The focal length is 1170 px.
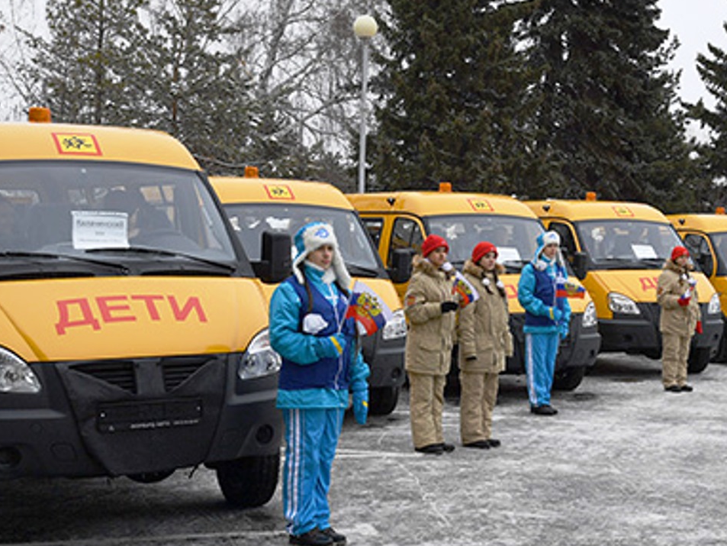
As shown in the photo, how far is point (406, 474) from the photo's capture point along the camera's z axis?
8.48m

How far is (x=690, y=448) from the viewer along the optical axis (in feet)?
31.4

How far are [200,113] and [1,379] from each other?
728 inches

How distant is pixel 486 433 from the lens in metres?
9.64

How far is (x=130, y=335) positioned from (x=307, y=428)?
3.48ft

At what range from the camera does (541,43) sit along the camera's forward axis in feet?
108

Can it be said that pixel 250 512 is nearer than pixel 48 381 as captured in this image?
No

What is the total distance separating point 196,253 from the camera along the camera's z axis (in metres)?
7.05

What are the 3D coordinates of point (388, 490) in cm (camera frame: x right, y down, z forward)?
(17, 147, 793)

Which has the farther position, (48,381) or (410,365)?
(410,365)

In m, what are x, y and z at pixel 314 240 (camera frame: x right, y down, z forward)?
(-0.26, -0.18, 6.40)

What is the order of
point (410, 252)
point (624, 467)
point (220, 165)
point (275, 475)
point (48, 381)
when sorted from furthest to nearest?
point (220, 165), point (410, 252), point (624, 467), point (275, 475), point (48, 381)

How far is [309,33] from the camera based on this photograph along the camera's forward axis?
31.4m

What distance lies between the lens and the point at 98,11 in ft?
76.7

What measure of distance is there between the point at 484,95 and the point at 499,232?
57.8 feet

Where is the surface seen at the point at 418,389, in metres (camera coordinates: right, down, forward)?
(0.44, 0.92, 9.27)

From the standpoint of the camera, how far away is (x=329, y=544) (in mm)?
6452

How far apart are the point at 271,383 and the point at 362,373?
1.68 ft

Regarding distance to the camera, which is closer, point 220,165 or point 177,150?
point 177,150

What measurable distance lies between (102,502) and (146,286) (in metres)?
1.85

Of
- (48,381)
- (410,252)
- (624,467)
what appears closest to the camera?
(48,381)

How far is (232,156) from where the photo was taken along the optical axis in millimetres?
24595

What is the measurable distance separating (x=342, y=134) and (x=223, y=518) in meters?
24.4
